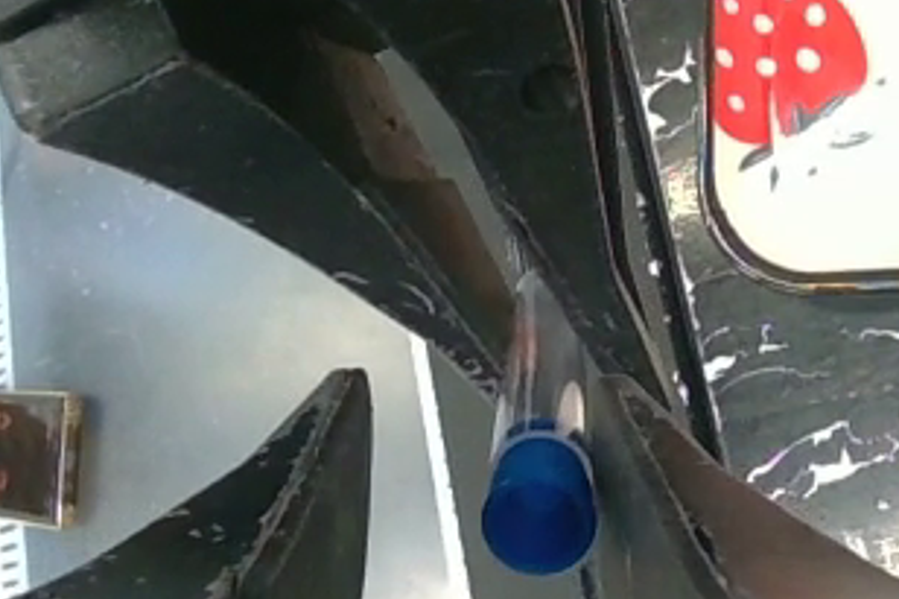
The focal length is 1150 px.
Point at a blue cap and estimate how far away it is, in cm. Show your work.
Location: (544, 512)
Opposite edges: (539, 430), (539, 574)
Size in the image = 574 − 430 = 144 px
Real size ≈ 1.7 cm
Depth = focal length × real size / size in the image = 1150 × 1.7 / 144 = 13.6 cm
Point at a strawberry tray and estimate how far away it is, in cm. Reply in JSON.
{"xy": [874, 165], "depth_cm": 39.5}
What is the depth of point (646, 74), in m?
0.462
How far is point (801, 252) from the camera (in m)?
0.402
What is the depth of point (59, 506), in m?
0.661
